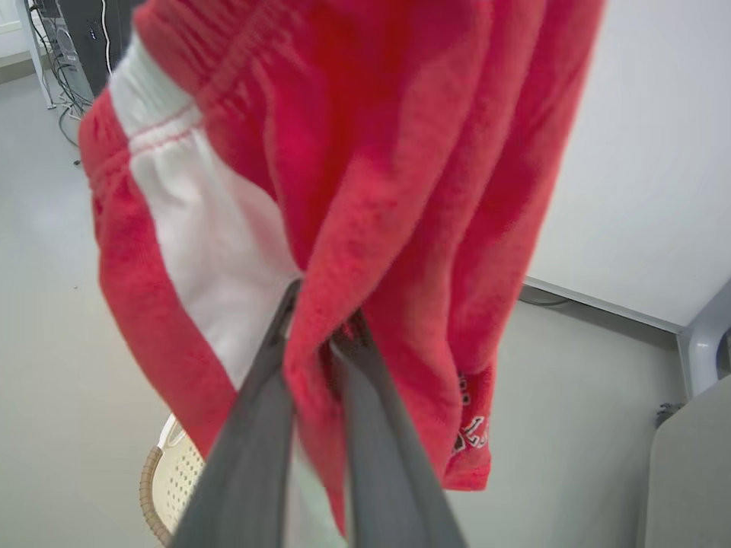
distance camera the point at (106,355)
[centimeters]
64.0 cm.

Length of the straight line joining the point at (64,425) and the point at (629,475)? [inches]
34.4 in.

